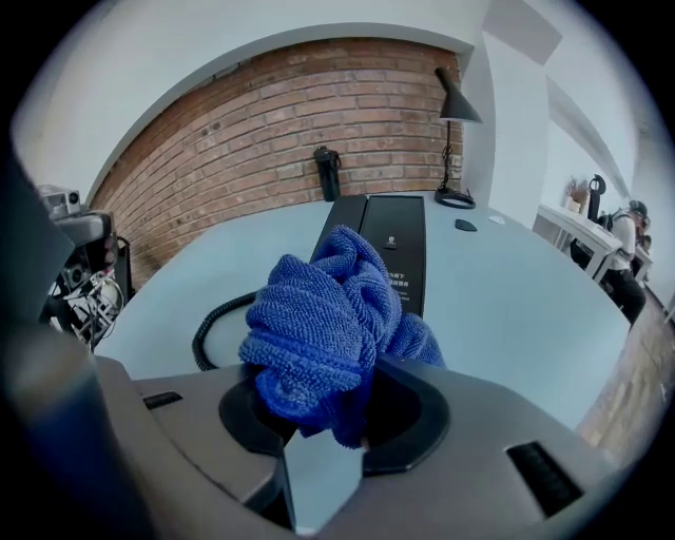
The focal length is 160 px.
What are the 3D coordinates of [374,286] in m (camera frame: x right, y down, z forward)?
(0.021, 0.010, 0.086)

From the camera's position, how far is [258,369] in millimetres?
67

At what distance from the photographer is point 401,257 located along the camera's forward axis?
146 mm

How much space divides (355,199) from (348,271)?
14.5 centimetres

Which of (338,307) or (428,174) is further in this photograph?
(428,174)

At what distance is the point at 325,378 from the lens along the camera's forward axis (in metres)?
0.062

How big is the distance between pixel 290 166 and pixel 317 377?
0.734m

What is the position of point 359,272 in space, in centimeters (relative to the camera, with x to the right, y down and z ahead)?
(1.3, 0.2, 9.2)

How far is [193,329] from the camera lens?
7.35 inches

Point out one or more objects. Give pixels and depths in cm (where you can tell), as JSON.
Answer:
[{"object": "coiled cord", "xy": [210, 317]}, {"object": "cloth", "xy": [322, 317], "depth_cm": 7.0}]

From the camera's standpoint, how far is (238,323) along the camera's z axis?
0.183 metres

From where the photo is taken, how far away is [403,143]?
1.740ft

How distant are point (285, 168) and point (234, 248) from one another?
1.380 ft

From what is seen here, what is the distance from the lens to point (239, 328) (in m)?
0.177

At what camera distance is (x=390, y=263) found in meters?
0.147

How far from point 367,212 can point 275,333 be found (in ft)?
0.547

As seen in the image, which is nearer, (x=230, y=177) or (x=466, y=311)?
(x=466, y=311)

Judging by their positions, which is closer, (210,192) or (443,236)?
(443,236)
